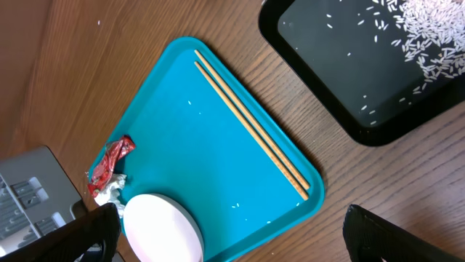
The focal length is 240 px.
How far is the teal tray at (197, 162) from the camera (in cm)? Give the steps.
True span ≈ 30.7 cm
Edge pixels: (137, 94), (269, 239)
Apparent span = √((269 - 137)² + (239 - 94)²) = 196 px
Distance from the camera = focal length · true span / apparent span = 240 · 30.7 / 196 = 37.6 cm
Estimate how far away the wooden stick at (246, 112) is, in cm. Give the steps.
True span ≈ 24.2 cm
Edge pixels: (195, 50), (308, 188)
Apparent span = √((308 - 195)² + (188 - 50)²) = 178 px
Distance from the camera = focal length · true span / apparent span = 240 · 24.2 / 178 = 32.6 cm
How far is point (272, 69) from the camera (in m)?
0.297
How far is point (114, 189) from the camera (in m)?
0.464
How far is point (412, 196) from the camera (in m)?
0.263
